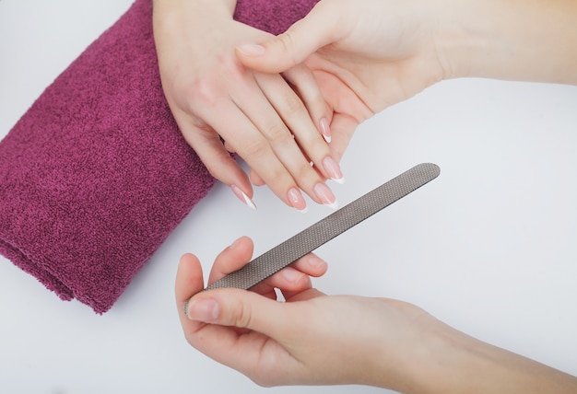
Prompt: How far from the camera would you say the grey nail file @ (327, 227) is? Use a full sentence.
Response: In this image, the depth of the grey nail file @ (327, 227) is roughly 49.1 centimeters.

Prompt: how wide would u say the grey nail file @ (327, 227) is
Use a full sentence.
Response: The width of the grey nail file @ (327, 227) is 1.3 centimeters.

